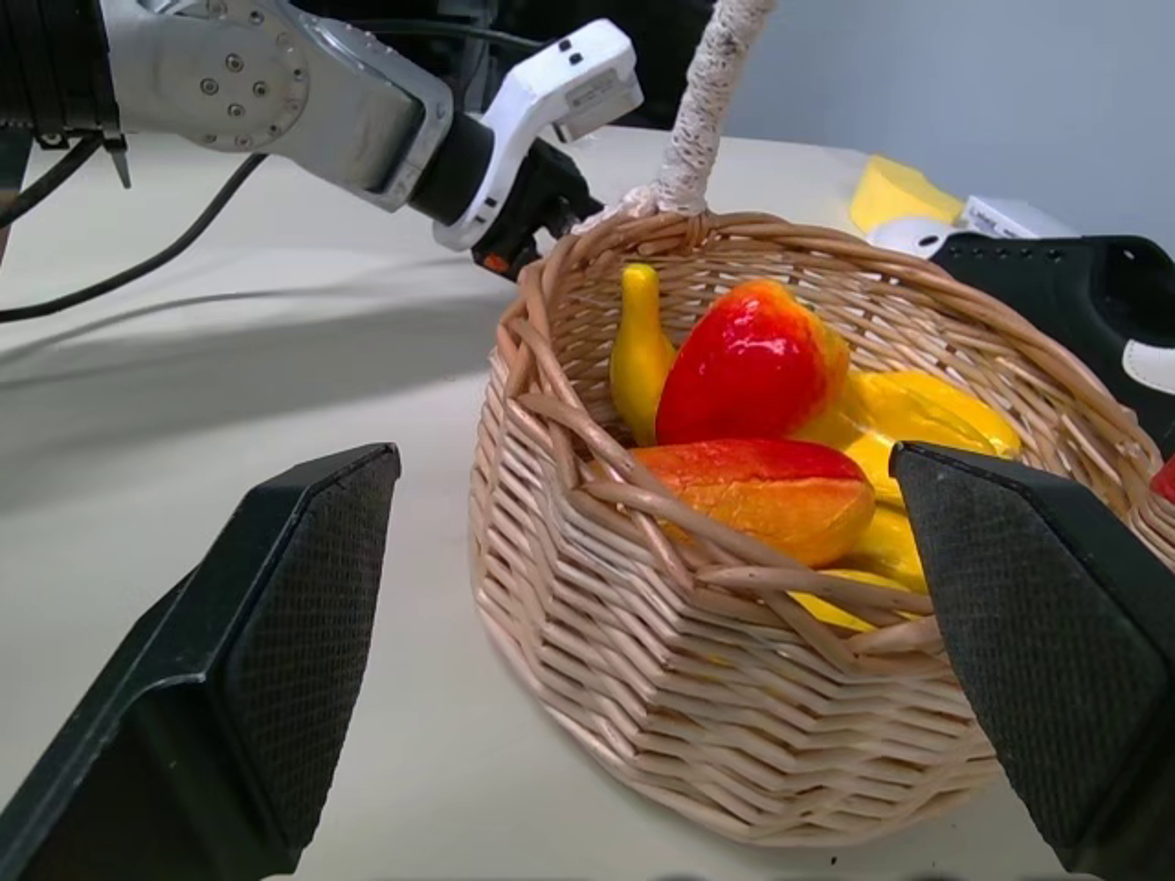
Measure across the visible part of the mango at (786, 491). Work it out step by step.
Real size: about 6.1 cm
Edge pixels: (686, 442), (864, 529)
Apparent size = sqrt((864 - 686)^2 + (529 - 442)^2) = 198 px
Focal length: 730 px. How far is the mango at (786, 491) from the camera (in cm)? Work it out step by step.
Distance = focal length * real size / apparent size = 730 * 6.1 / 198 = 22.5 cm
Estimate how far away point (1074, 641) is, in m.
0.066
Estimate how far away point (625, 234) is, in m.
0.262
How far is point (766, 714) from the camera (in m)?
0.162
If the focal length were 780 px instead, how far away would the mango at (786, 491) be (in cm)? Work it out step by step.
Distance = focal length * real size / apparent size = 780 * 6.1 / 198 = 24.0 cm
